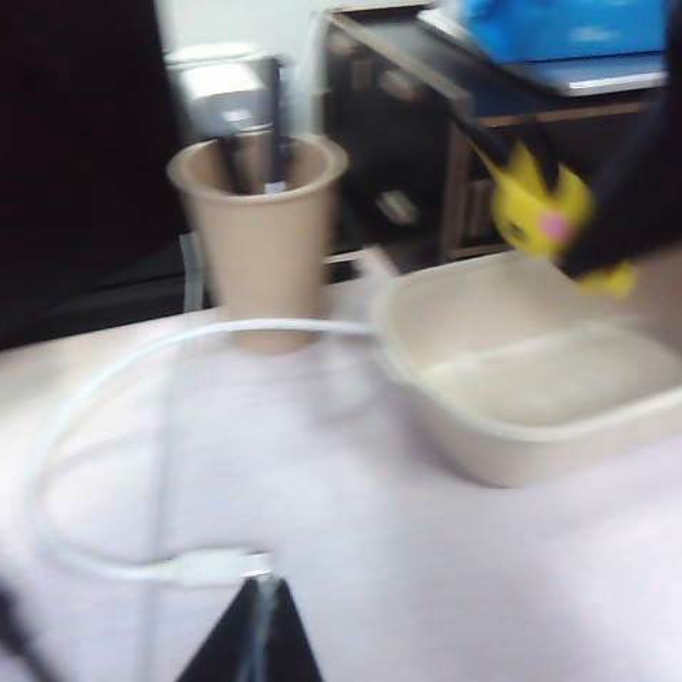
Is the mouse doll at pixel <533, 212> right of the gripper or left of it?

right

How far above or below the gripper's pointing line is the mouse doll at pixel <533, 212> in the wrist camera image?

up: 1.4 cm

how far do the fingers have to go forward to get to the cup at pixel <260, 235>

20.2 cm

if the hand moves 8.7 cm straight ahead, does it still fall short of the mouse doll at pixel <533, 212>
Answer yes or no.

yes

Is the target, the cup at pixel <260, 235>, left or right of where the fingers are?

left

